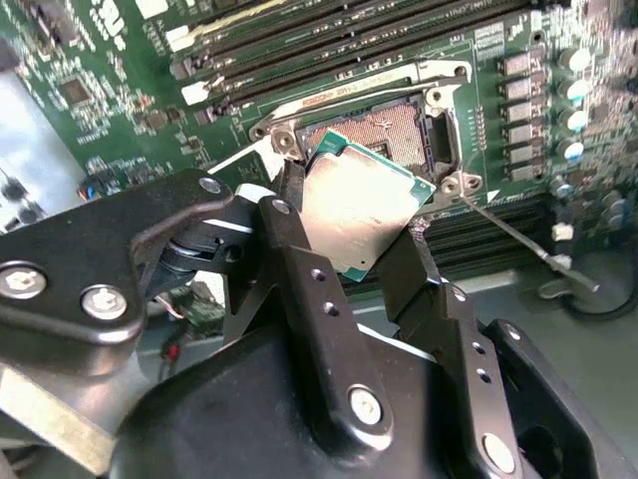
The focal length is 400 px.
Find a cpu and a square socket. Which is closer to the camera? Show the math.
Cpu: at (359, 211), depth ≈ 14.6 cm
Square socket: at (384, 129), depth ≈ 18.2 cm
Compare the depths: 14.6 < 18.2
Closer to the camera: cpu
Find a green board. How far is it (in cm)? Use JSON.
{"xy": [100, 61], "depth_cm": 17.2}
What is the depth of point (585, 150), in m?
0.187
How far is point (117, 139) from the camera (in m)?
0.193
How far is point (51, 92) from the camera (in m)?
0.181
